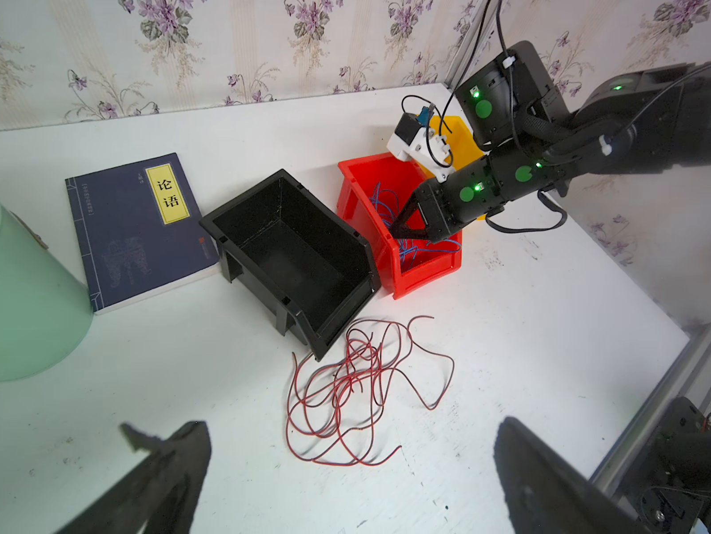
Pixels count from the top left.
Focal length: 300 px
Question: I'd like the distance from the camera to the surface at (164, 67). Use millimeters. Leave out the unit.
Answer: 459

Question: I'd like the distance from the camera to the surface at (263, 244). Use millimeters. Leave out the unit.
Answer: 395

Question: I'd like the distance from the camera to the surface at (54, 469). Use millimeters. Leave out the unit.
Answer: 247

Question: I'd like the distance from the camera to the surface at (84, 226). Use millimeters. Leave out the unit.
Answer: 343

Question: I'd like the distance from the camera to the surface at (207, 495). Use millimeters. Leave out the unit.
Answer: 264

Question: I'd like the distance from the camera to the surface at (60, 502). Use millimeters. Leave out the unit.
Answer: 239

